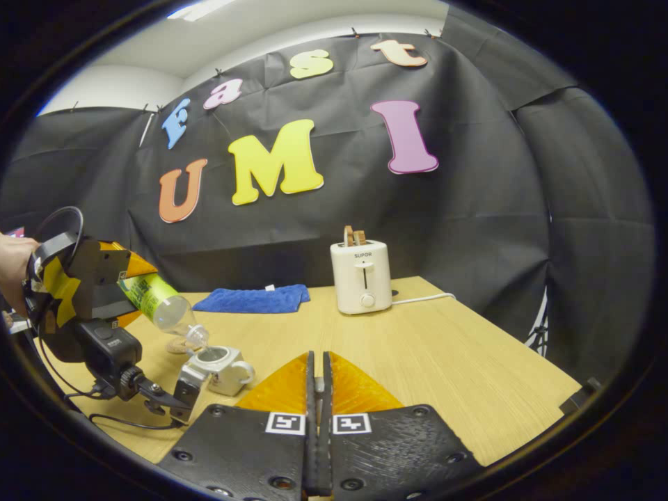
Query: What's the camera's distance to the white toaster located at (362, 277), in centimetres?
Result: Approx. 45.5 cm
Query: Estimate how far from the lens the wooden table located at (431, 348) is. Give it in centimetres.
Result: Approx. 28.0 cm
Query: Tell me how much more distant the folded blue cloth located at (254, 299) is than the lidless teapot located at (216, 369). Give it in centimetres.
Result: Approx. 41.2 cm
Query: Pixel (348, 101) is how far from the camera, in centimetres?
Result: Approx. 63.4 cm
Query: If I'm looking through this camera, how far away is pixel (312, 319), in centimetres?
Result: Approx. 47.4 cm
